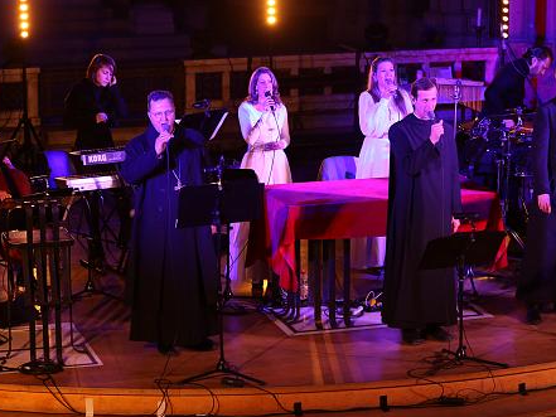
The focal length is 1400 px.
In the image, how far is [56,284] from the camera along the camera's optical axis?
9.19m

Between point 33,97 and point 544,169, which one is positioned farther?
point 33,97

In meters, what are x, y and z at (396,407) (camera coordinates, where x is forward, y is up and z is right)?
(8.87, -1.26, 0.75)

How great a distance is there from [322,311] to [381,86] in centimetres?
186

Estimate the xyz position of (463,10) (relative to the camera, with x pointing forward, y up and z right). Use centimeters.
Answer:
(2184, 309, 290)

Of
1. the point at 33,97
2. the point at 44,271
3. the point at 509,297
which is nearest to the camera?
the point at 44,271

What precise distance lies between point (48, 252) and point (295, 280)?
1.95 m

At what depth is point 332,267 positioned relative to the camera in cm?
1023

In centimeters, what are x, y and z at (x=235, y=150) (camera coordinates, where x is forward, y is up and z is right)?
(1691, 70, -52)

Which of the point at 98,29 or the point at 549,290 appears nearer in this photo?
the point at 549,290

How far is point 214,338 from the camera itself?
9950 mm

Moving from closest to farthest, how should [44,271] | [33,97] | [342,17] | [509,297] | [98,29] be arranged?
1. [44,271]
2. [509,297]
3. [33,97]
4. [98,29]
5. [342,17]

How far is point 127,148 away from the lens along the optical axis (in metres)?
9.39

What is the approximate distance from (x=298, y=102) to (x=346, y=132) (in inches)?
28.4

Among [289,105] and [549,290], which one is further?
[289,105]

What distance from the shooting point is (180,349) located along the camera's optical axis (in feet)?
31.5

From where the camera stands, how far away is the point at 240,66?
1770 centimetres

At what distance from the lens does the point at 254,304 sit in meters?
10.8

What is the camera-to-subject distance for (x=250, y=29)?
79.4 ft

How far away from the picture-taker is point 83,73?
16.9 meters

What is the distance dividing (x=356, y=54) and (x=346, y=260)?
26.5 ft

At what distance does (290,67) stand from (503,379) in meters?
9.43

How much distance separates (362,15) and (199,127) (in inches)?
592
